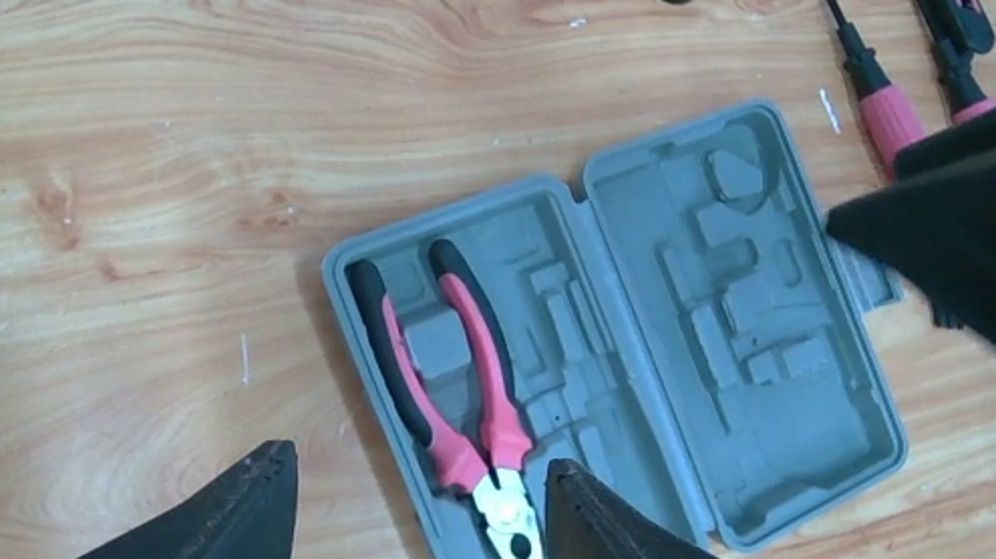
Q1. In a list sorted by decreasing x-coordinate, would an object exactly at the image centre come after or before the screwdriver at (890, 121)?
A1. after

Q2. Seen from the camera, would moving leftward make the gripper's sideways miss of the screwdriver at (890, 121) worse?
A2. yes

